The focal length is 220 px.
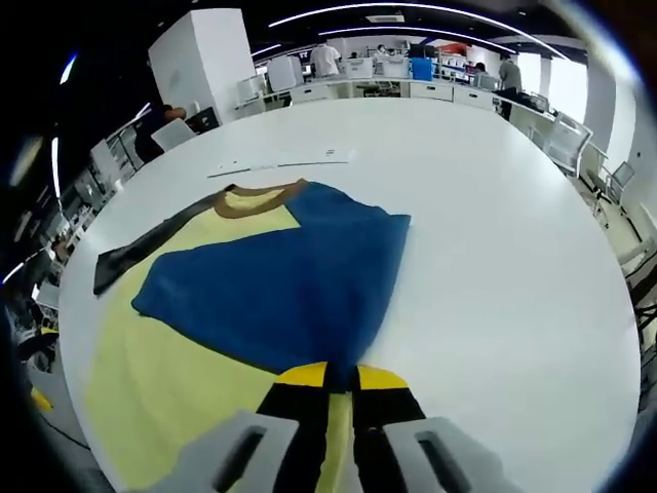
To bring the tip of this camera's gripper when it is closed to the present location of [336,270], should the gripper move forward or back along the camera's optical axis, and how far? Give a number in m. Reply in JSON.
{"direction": "forward", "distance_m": 0.029}

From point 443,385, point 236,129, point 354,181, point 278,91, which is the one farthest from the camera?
point 278,91

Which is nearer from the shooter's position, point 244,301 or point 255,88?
point 244,301

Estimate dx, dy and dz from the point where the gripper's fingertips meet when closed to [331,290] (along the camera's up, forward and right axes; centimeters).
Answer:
(3.7, 2.0, -1.6)

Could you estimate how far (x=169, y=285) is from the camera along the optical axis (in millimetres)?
174

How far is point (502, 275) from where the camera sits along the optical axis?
0.477 feet

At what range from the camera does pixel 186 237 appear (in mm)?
236

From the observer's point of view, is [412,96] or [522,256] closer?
[522,256]

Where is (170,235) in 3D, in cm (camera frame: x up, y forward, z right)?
(4.1, 24.9, -24.8)

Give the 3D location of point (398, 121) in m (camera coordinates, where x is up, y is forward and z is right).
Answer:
(0.326, 0.405, 0.139)

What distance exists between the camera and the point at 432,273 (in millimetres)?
159

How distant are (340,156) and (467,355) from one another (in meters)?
0.309

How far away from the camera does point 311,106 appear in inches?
25.21

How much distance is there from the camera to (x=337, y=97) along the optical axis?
177.6cm

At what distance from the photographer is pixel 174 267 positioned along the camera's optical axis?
0.618 ft

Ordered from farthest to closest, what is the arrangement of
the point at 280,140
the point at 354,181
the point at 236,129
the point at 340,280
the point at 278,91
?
the point at 278,91 > the point at 236,129 > the point at 280,140 > the point at 354,181 > the point at 340,280

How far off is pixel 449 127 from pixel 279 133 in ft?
1.344

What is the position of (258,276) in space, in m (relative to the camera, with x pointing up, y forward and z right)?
(-0.011, 0.165, -0.064)

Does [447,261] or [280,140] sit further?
[280,140]

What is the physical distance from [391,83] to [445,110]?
379.4cm

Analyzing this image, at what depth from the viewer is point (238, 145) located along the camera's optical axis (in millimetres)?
472

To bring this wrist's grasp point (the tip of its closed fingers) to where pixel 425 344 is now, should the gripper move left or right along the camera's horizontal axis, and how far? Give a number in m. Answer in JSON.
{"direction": "right", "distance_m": 0.046}

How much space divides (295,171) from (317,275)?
8.31 inches

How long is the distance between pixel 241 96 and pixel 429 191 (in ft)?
8.598

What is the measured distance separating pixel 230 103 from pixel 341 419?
2.986 meters

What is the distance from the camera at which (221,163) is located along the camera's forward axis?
0.404 meters

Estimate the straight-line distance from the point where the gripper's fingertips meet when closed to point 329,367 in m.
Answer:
0.024
